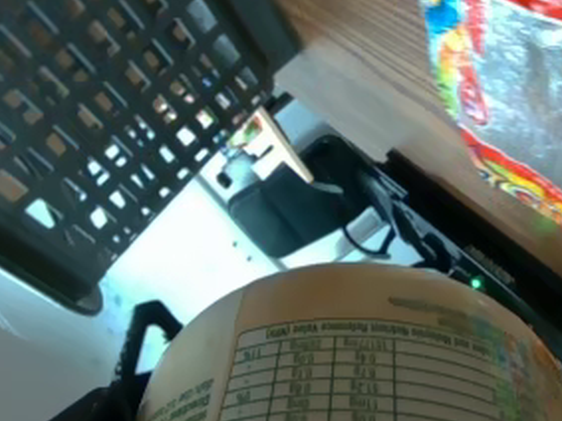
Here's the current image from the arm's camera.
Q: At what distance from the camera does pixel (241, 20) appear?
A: 0.490 m
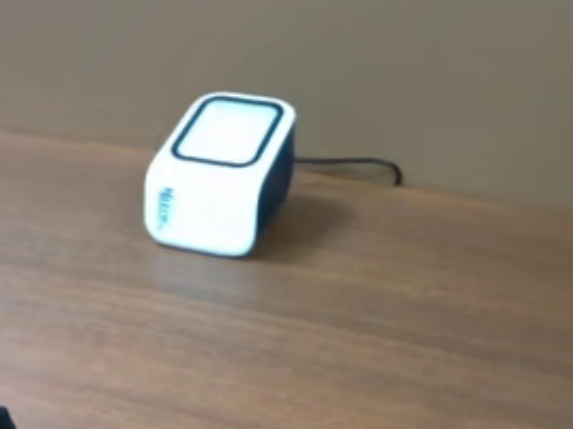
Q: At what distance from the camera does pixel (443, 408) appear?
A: 0.374 m
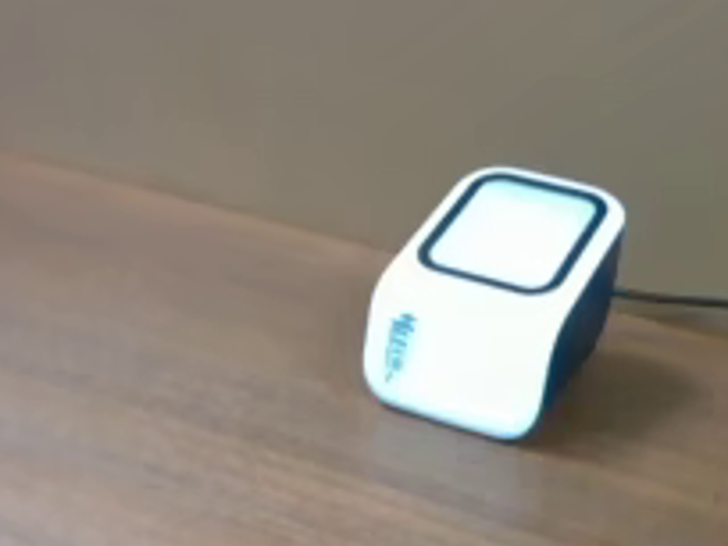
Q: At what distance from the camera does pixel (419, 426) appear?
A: 0.525 m
